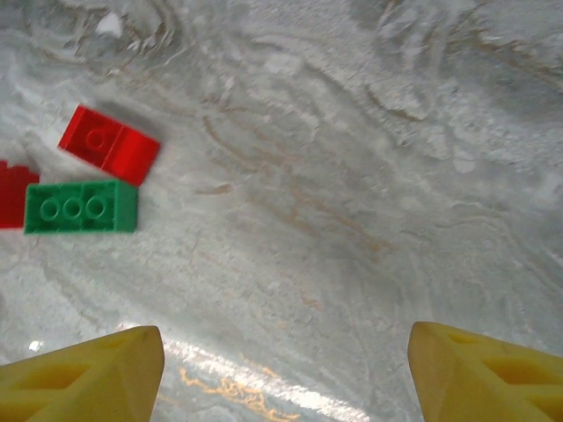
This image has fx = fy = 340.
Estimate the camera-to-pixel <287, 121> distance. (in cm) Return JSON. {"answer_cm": 21.5}
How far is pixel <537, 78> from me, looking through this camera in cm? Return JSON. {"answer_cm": 19.3}
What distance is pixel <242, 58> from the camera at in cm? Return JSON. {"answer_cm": 22.6}
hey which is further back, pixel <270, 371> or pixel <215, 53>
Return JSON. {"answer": "pixel <215, 53>"}
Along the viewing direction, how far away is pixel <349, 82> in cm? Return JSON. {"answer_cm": 21.2}
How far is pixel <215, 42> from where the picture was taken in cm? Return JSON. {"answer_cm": 23.0}
